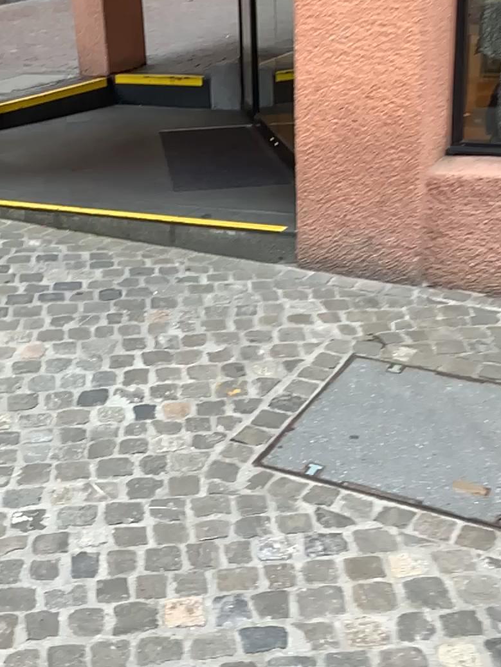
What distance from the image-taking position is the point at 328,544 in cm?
245

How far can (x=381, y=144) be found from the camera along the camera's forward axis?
12.3 feet

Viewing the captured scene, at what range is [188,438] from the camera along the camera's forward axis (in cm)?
290

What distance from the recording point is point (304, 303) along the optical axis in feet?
12.1

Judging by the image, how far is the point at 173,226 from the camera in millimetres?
4369

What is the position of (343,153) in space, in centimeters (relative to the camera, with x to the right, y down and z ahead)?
(34, -66, 377)

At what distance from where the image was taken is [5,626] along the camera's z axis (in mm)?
2214

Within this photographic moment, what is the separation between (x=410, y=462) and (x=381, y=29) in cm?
167

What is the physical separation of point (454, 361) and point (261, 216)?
4.42ft

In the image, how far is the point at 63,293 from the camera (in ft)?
12.7

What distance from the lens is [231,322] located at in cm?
359

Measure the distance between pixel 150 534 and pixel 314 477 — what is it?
1.55ft

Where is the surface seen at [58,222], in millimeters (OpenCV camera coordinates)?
(-853, -497, 4549)

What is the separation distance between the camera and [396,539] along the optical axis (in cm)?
246

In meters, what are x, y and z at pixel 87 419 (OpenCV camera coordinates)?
(-0.48, 0.25, 3.01)
